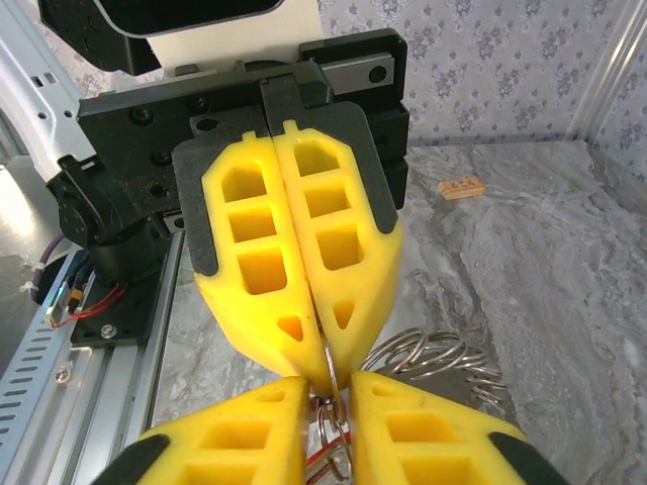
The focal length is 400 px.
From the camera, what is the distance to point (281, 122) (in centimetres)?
10.7

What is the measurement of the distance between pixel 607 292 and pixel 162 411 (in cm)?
47.8

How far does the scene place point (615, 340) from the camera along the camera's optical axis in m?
0.39

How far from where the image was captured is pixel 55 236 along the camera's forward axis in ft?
1.60

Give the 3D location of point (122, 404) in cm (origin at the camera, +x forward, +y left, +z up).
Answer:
(33.2, 17.1, -13.7)

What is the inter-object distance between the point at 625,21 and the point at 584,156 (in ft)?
0.72

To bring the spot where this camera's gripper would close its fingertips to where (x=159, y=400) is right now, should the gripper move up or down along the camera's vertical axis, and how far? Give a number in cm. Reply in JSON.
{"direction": "down", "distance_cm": 9.9}

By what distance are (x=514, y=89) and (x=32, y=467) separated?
825 millimetres

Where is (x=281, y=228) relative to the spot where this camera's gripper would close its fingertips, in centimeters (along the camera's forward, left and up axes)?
(0.2, 1.2, 3.9)

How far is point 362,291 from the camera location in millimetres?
92

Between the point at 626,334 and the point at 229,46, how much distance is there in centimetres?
46.3

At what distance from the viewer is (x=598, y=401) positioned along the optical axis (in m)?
0.34

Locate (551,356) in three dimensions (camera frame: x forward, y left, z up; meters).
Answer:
(0.378, -0.219, -0.109)

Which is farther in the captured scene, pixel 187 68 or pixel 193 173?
pixel 187 68

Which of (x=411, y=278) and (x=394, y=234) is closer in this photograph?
(x=394, y=234)

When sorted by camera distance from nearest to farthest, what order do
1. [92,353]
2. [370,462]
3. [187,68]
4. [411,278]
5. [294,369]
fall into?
[370,462], [294,369], [187,68], [92,353], [411,278]

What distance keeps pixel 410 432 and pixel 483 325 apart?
365 millimetres

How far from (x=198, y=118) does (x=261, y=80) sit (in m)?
0.02

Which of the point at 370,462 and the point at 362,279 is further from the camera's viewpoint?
the point at 362,279

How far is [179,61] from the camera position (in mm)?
124

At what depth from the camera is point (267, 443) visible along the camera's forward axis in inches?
2.47

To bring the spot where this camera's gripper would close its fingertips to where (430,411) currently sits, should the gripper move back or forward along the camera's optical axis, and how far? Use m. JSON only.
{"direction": "back", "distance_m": 0.022}

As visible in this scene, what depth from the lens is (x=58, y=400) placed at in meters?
0.33

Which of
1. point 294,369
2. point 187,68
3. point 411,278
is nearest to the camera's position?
point 294,369

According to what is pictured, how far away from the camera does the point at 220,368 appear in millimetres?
359

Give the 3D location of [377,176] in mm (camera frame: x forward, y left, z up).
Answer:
(102, -14, 17)

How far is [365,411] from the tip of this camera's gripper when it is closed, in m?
0.02
